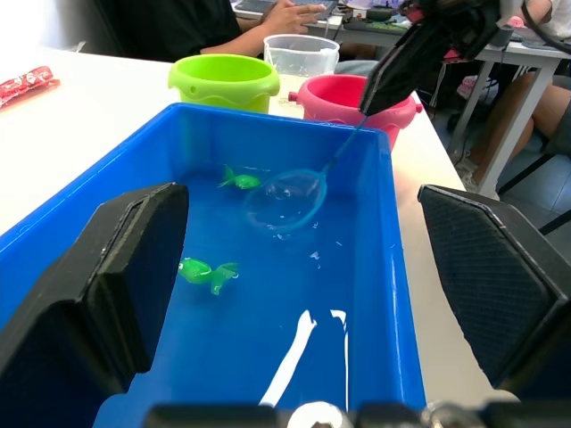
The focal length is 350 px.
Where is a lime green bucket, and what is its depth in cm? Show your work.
Pixel: (220, 88)
Opposite edges: (169, 72), (279, 88)
Size in the image = √((279 - 169)² + (88 - 72)²) = 111 px
Physical size ≈ 10.9 cm
Distance = focal length × physical size / size in the image = 350 × 10.9 / 111 = 34.4 cm
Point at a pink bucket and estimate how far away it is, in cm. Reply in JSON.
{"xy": [324, 106], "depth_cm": 29.6}
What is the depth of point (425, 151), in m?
0.46
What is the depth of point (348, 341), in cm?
20.4
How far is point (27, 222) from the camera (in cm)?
17.7
